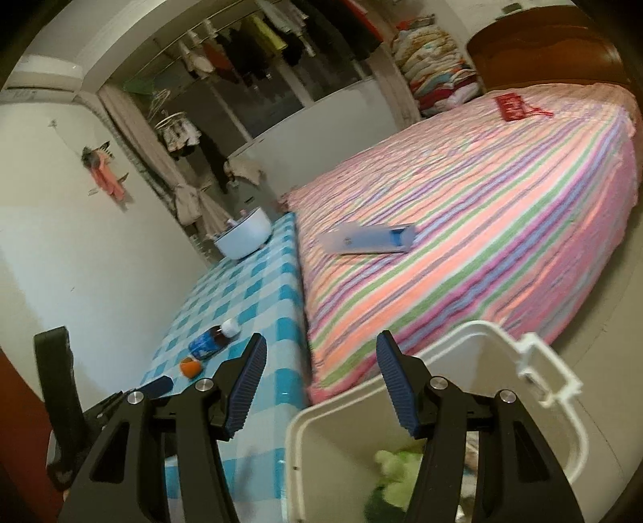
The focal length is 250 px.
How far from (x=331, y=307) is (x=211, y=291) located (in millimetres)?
607

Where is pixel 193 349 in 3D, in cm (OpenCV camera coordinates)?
(-24.5, 14.5, 41.2)

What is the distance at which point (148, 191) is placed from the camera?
53.33 inches

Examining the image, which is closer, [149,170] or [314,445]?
[314,445]

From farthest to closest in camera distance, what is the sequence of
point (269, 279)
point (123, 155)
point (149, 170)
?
point (149, 170) → point (123, 155) → point (269, 279)

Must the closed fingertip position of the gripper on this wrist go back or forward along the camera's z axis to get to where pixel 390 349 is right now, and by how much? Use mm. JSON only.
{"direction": "back", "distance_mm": 30}

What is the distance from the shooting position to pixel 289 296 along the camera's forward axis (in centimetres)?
46.0

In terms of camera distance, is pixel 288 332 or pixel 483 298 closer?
pixel 483 298

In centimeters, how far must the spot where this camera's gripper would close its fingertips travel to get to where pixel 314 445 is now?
15.7

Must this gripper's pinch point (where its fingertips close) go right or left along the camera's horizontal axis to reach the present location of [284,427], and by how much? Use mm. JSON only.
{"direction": "left", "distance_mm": 38}

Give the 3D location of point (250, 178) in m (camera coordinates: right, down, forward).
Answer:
(-0.611, -0.828, 1.980)

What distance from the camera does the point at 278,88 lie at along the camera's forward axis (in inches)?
85.10

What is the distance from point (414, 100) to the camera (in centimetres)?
205.5

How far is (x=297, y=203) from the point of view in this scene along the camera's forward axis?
1.17 m

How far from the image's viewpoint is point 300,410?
0.820 ft

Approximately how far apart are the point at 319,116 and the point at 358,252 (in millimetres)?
2600

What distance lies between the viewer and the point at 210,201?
5.748 ft

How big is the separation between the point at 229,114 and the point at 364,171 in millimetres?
2204

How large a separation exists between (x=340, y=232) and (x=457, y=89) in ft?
7.71

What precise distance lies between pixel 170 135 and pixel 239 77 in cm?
100.4

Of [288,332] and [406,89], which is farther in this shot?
[406,89]

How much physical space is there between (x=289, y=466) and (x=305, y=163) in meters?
2.75

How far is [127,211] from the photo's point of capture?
42.72 inches

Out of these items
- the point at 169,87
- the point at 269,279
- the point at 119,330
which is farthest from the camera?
the point at 169,87

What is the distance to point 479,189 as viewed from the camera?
0.34 m

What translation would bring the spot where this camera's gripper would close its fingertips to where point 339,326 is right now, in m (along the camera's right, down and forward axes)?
(0.023, 0.030, 0.182)

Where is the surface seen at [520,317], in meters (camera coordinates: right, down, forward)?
(0.322, 0.070, 0.299)
